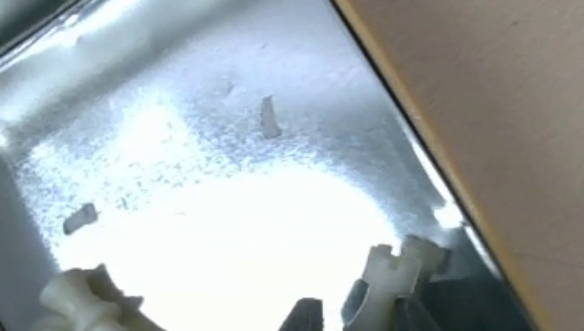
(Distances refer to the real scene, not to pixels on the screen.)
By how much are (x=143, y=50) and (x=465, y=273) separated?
94mm

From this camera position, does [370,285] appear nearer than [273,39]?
Yes

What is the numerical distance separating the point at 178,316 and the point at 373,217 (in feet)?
0.175

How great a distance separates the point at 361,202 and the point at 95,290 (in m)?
0.069

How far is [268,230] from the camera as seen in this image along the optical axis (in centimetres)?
17.2

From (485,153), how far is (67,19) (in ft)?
0.349

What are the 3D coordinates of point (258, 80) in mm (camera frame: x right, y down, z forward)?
(-7, -20, 176)

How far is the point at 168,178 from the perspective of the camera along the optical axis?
180mm

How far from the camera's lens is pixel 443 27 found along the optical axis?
0.554 feet

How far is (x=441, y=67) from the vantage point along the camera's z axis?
168 millimetres

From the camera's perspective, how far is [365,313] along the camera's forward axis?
0.143 meters

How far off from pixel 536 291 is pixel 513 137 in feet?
0.117

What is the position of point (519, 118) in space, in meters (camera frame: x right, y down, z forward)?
(0.052, -0.011, 0.162)

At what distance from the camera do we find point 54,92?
7.42 inches

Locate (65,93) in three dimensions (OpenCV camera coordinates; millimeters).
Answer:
(-55, -17, 188)

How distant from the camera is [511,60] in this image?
0.539ft

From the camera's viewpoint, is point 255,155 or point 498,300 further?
point 255,155

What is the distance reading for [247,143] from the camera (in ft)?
0.575

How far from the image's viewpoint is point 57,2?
0.184m

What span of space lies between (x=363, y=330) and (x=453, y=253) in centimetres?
3.2
